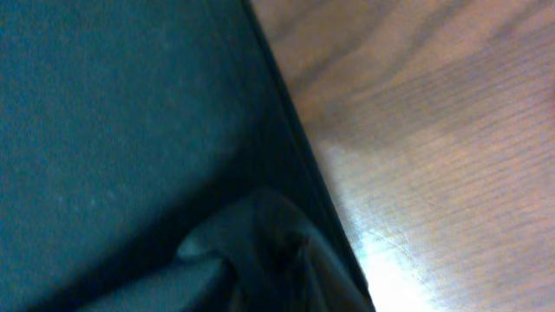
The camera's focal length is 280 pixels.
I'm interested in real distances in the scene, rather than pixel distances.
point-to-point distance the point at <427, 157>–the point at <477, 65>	0.046 m
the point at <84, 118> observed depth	0.151 m
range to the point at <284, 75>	0.136 m
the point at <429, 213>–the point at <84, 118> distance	0.188 m
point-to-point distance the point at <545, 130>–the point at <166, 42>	0.183 m
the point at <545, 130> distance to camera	0.128 m
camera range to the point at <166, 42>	0.138 m
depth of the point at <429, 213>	0.141 m
